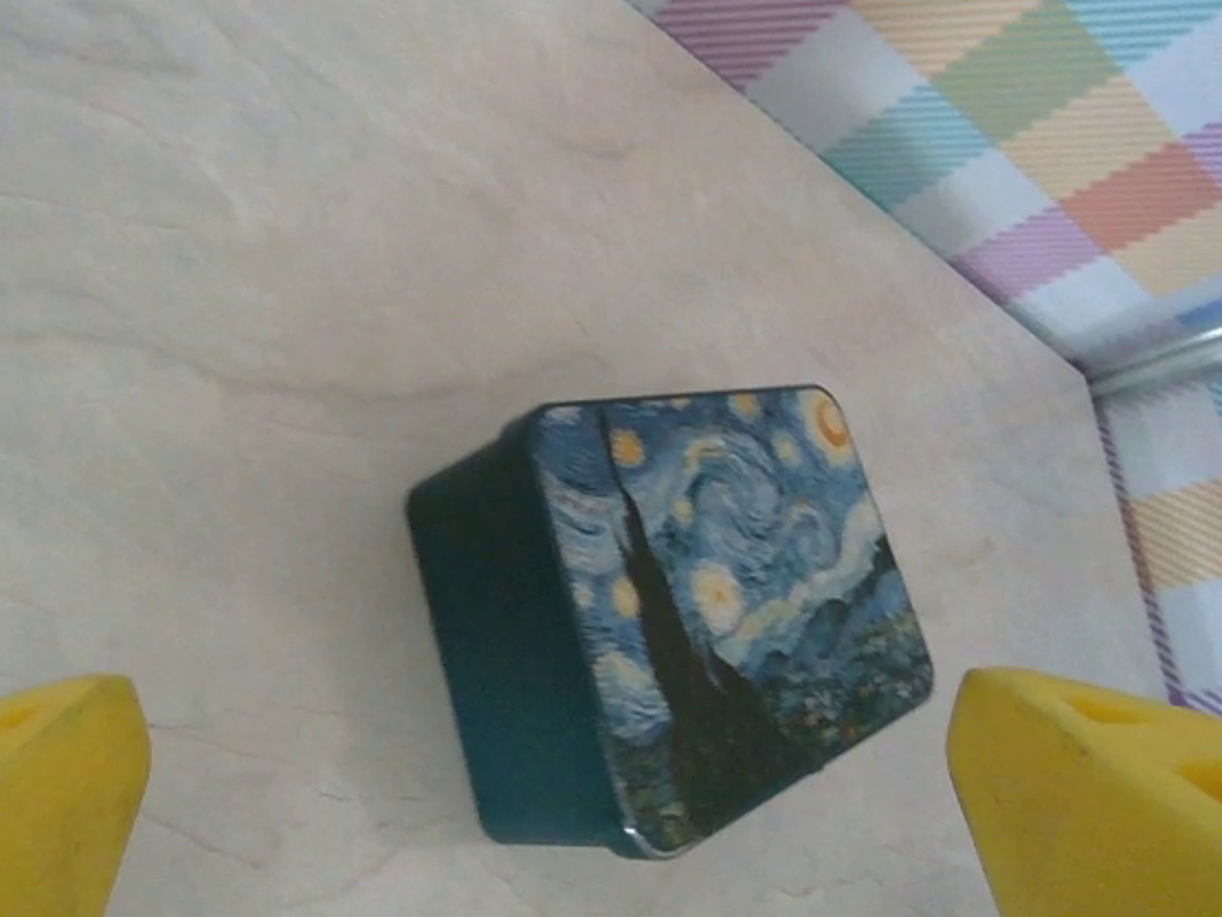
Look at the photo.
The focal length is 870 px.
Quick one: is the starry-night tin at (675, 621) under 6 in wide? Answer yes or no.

Yes

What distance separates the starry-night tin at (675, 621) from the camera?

Estimated at 10.1 in.

